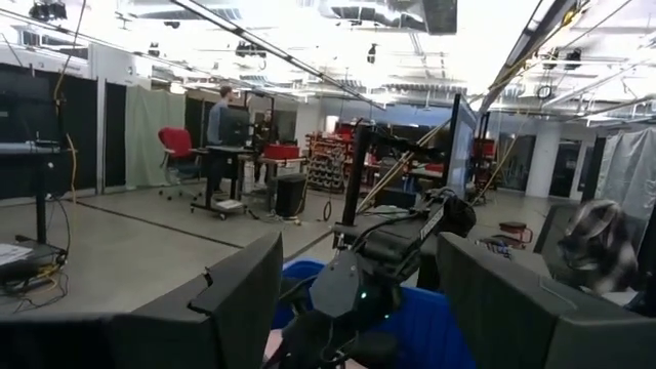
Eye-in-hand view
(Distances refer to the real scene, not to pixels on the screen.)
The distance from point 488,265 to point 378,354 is 23.2 in.
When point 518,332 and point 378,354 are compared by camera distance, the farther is point 378,354.
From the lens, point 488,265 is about 3.1 in away.
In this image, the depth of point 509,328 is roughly 2.8 in.
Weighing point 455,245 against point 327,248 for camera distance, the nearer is point 455,245.
